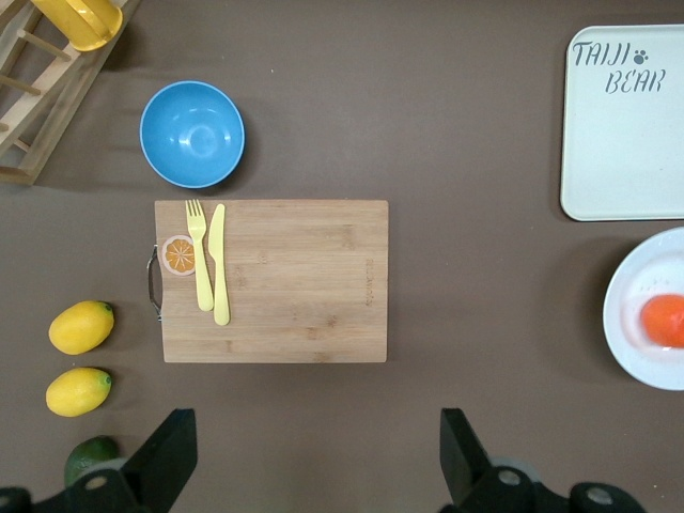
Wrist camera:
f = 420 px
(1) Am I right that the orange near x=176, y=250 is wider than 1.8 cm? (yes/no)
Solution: Yes.
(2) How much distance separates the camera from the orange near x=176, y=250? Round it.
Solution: About 58 cm.
